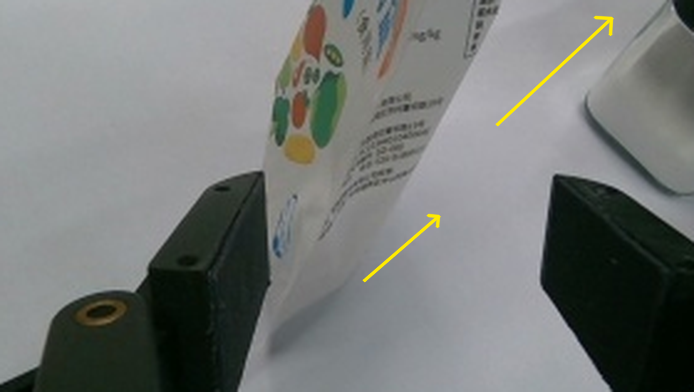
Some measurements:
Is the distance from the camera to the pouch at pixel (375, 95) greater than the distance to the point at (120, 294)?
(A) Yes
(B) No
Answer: A
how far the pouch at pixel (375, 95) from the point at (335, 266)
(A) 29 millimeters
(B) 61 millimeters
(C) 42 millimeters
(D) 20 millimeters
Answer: B
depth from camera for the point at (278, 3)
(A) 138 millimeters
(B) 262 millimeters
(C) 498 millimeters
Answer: B
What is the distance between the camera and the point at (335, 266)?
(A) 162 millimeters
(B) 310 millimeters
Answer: A
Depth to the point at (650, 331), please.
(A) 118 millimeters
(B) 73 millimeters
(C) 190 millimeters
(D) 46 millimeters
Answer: B
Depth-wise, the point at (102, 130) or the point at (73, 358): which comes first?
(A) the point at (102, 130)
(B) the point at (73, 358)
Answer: B
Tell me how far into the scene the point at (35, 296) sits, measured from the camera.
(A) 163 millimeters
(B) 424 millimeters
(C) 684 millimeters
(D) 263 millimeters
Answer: A
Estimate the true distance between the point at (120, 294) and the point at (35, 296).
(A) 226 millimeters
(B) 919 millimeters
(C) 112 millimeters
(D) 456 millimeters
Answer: C
